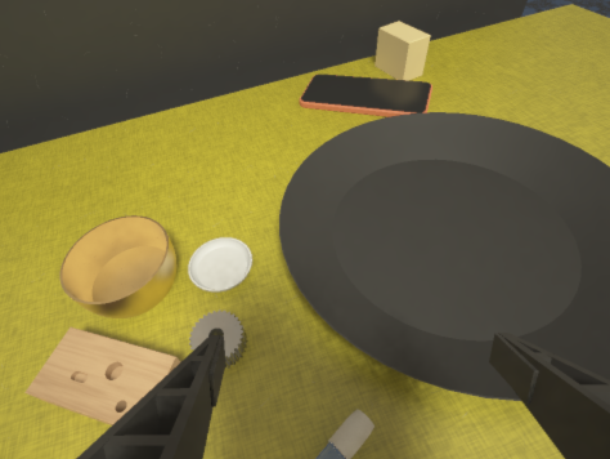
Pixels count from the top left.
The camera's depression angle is 50°.
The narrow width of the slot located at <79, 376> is 6 millimetres.
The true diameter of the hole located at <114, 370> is 11 millimetres.
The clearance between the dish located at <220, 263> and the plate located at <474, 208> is 30 millimetres.
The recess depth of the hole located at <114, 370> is 7 millimetres.
